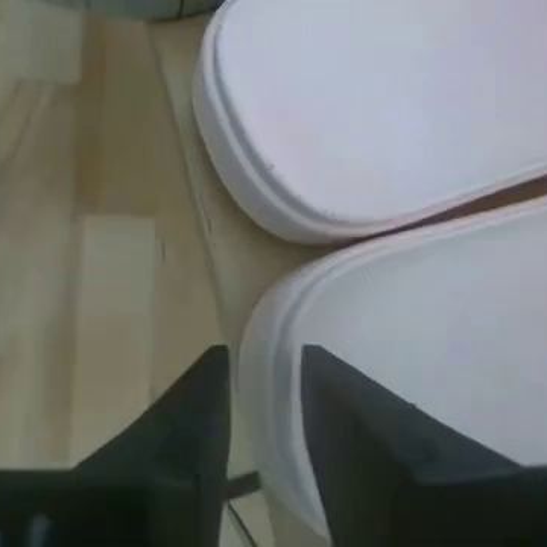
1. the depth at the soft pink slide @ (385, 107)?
about 5.0 inches
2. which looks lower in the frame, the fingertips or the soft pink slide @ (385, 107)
the fingertips
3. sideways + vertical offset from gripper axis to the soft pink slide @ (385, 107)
1.2 inches right; 2.1 inches up
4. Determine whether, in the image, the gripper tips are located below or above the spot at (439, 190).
below
